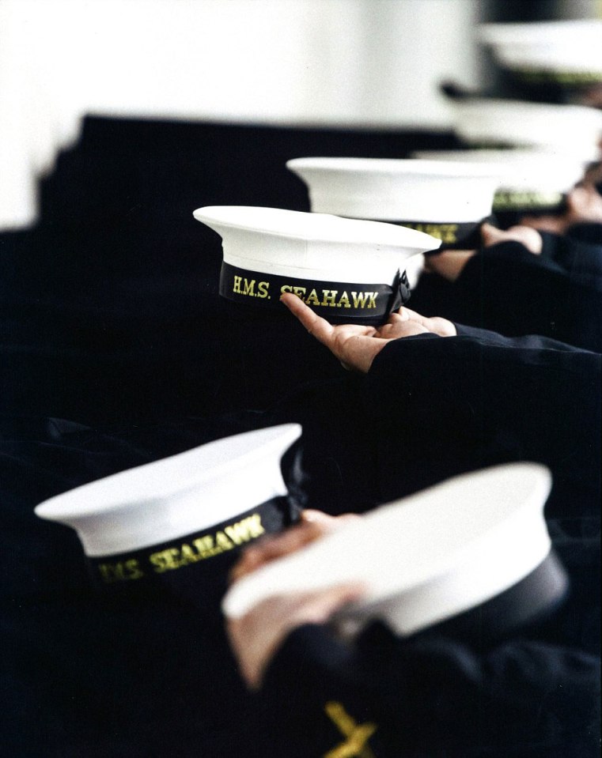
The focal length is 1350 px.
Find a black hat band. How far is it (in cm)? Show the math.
Pixel: (194, 548)
Endpoints: (94, 582), (298, 512)
Size in pixels = sqrt((298 - 94)^2 + (582 - 512)^2) = 216 px
Real size: about 19.6 cm
Distance = focal length * real size / size in pixels = 1350 * 19.6 / 216 = 122.5 cm
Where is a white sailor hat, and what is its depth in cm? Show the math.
Pixel: (431, 556)
Endpoints: (225, 598), (547, 534)
Size in pixels = sqrt((547 - 225)^2 + (598 - 534)^2) = 328 px
Real size: about 25.2 cm
Distance = focal length * real size / size in pixels = 1350 * 25.2 / 328 = 103.7 cm
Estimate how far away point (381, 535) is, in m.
1.03
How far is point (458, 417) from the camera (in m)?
1.38
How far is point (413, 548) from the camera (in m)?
1.02
